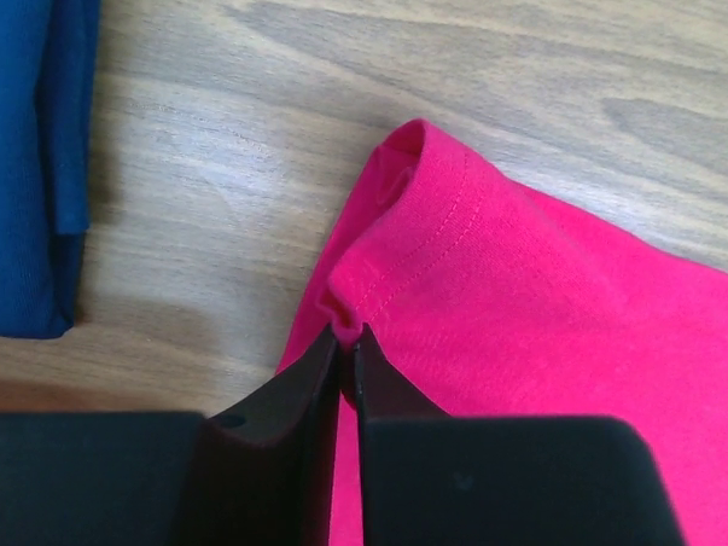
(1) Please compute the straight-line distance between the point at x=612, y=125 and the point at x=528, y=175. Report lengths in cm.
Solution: 3.3 cm
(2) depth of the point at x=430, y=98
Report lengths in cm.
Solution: 15.1 cm
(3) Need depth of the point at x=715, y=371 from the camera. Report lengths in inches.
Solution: 7.0 in
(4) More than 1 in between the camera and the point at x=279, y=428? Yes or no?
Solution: yes
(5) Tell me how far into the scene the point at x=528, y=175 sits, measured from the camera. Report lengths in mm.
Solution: 159 mm
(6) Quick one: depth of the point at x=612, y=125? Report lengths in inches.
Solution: 6.2 in
